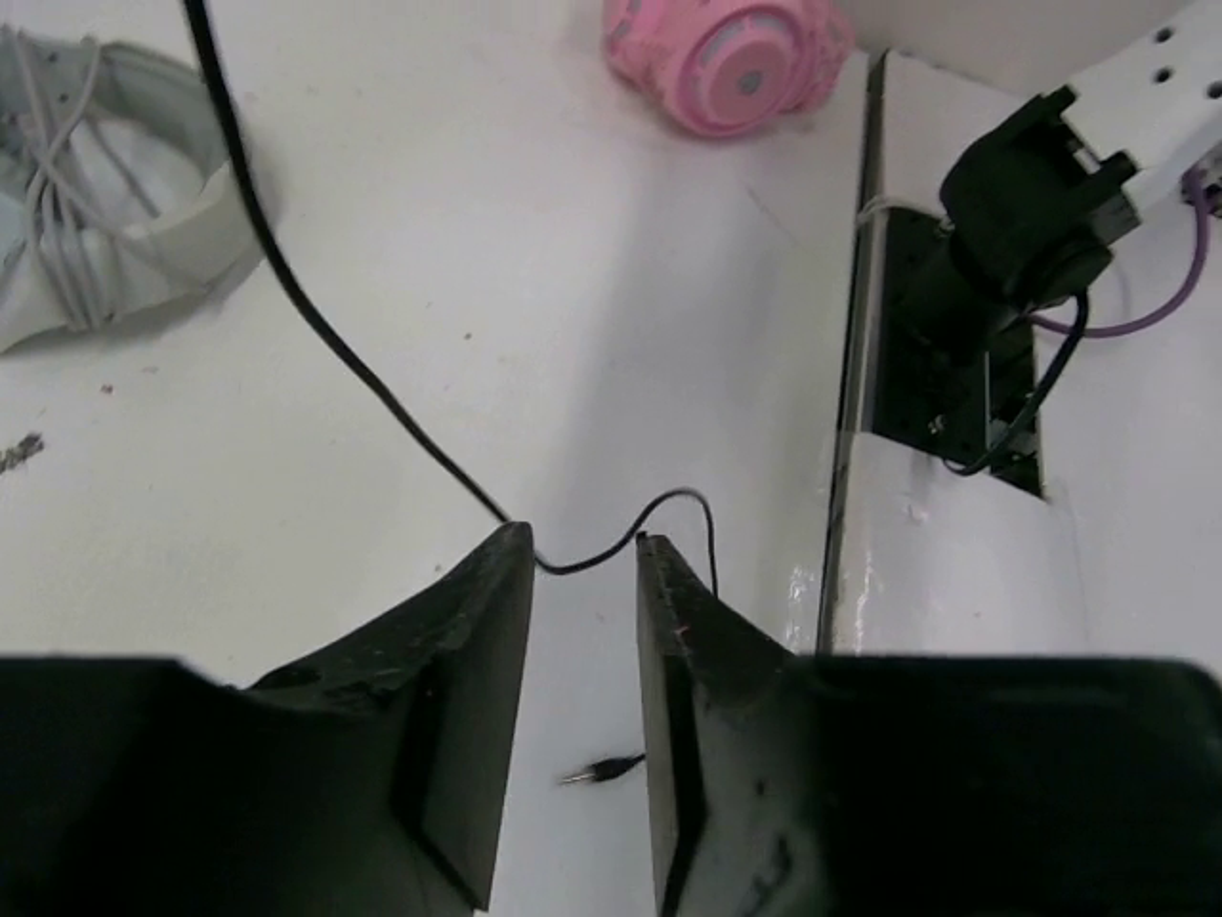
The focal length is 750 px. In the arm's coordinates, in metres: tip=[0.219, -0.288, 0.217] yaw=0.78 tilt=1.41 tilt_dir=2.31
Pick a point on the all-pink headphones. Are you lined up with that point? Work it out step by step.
All-pink headphones: at (728, 65)
Where the gripper would land if lowered vertically: (499, 735)
Gap right in the picture ≈ 0.105 m
Gap up in the picture ≈ 0.390 m
Picture right, in the arm's axes = (cos(yaw), sin(yaw)) = (cos(0.78), sin(0.78)) = (0.711, 0.703)
Picture up, in the arm's axes = (-sin(yaw), cos(yaw)) = (-0.703, 0.711)
Move = gap right × picture right + gap up × picture up = 0.105 × (0.711, 0.703) + 0.390 × (-0.703, 0.711) = (-0.200, 0.351) m
Target = tip + move = (0.219, -0.288) + (-0.200, 0.351) = (0.019, 0.063) m
Distance to move = √((-0.200)² + 0.351²) = 0.404 m
Lined up (within 0.02 m)? 0.404 ≥ 0.02, so no
